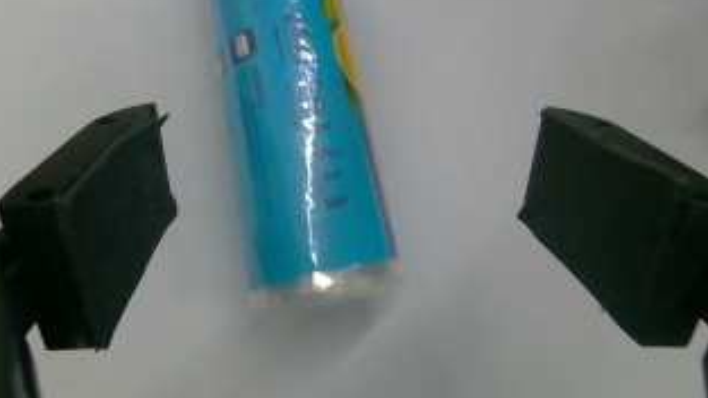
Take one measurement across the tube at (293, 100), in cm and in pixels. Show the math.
Actual size ~ 5.4 cm
Edge pixels: (229, 109), (359, 92)
Apparent size = sqrt((359 - 229)**2 + (109 - 92)**2) = 131 px
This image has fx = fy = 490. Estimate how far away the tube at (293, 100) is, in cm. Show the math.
Distance from the camera = focal length * actual size / apparent size = 490 * 5.4 / 131 = 20.2 cm
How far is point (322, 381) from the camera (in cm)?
20.4
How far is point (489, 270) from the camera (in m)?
0.227
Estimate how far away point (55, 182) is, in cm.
7.4
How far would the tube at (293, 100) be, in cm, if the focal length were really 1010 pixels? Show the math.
Distance from the camera = focal length * actual size / apparent size = 1010 * 5.4 / 131 = 41.6 cm
